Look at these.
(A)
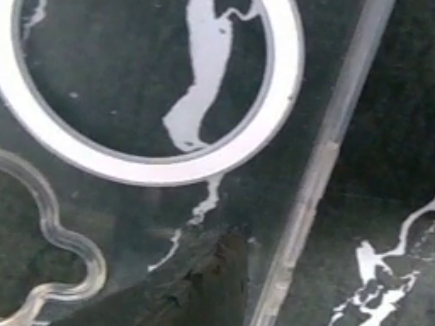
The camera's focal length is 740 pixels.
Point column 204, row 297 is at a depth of 4.6 inches.
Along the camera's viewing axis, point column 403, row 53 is 5.2 inches out.
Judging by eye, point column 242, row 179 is 5.8 inches from the camera.
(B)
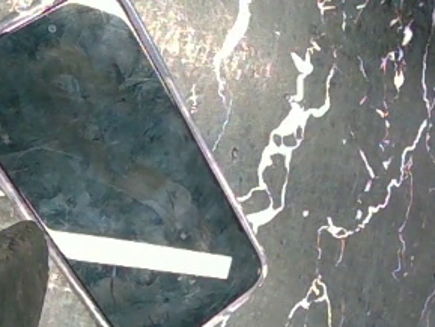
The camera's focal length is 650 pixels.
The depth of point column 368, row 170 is 12.6 inches.
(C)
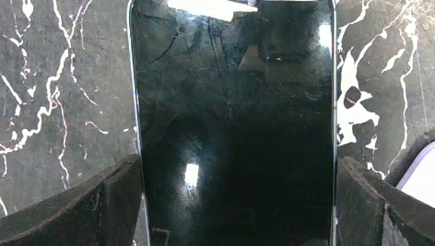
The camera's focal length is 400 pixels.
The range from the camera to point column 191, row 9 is 5.3 inches.
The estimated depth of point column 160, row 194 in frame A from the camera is 6.0 inches.
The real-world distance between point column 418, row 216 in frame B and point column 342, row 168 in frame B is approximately 2.3 inches.
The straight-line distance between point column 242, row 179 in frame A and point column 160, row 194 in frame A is 0.7 inches.
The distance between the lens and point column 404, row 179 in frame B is 13.0 inches.
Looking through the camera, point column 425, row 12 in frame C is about 5.9 inches away.
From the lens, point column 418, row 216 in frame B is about 13.3 inches away.
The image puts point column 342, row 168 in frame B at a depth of 12.3 inches.
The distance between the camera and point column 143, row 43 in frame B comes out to 9.9 inches.
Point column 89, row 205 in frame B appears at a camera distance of 10.0 inches.
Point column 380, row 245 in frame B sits 13.0 inches from the camera.
